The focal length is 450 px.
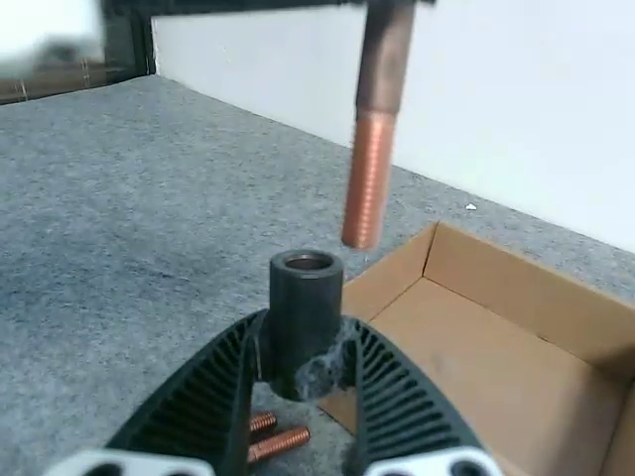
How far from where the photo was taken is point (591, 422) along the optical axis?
0.253 metres

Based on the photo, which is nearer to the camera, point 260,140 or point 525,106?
point 525,106

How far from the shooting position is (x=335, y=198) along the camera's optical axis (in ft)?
1.467

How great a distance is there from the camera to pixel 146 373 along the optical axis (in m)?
0.257

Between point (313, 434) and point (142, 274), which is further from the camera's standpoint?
point (142, 274)

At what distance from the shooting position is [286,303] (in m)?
0.107

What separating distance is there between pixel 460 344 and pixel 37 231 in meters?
0.337

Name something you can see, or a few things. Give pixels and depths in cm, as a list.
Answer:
- box floor [496, 368]: 28.1 cm
- dark sleeve [306, 308]: 10.7 cm
- bolt [372, 149]: 9.7 cm

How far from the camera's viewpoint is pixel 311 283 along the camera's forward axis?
105 millimetres

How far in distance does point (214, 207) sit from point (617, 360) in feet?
1.090

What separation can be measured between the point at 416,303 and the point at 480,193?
0.209m

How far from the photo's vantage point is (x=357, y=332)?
0.377ft

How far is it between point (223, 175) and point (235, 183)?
25mm

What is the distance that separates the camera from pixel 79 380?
250mm

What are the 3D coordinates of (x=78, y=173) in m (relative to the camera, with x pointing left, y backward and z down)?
(0.249, -0.448, -0.065)

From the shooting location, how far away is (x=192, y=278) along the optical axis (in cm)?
33.0

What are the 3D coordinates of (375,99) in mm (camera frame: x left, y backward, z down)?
(-10, -95, -30)
